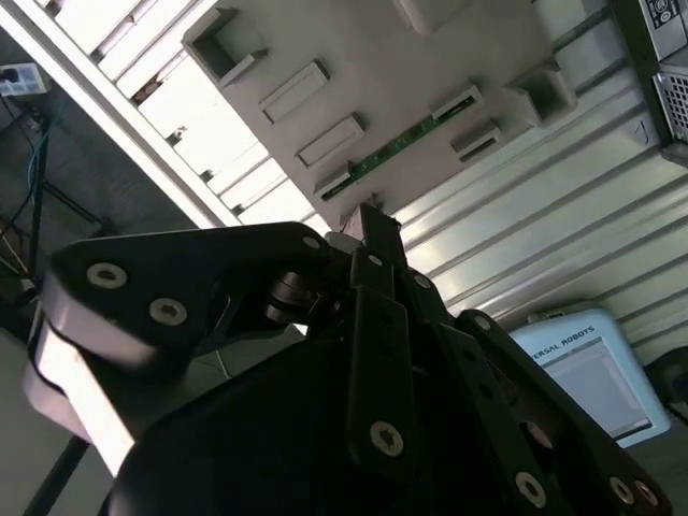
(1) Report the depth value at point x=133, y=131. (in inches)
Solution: ~14.0 in
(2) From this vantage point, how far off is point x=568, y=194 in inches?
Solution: ~14.4 in
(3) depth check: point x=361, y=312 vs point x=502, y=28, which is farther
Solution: Point x=502, y=28
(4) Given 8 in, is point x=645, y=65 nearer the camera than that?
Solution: Nope
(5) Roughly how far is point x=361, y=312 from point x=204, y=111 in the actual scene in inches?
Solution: ~12.0 in
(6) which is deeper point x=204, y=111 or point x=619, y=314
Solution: Point x=619, y=314
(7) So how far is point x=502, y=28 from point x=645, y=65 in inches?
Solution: ~4.2 in
